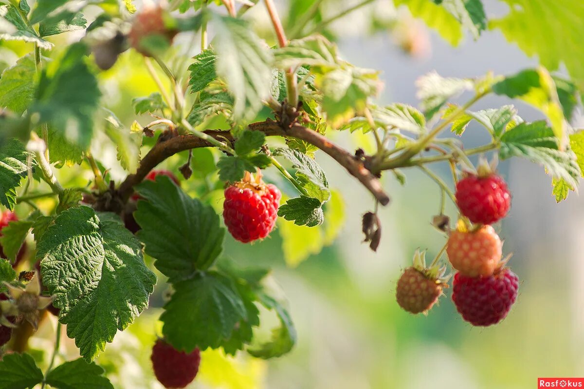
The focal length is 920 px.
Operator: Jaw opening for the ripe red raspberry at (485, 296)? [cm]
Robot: 2.0 cm
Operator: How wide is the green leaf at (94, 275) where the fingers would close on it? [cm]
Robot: 3.0 cm
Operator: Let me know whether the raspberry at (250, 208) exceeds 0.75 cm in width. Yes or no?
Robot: yes
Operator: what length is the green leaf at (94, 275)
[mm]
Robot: 44 mm
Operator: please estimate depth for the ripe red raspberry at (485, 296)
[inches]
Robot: 11.1 in
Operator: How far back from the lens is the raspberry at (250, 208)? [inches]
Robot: 11.8 in
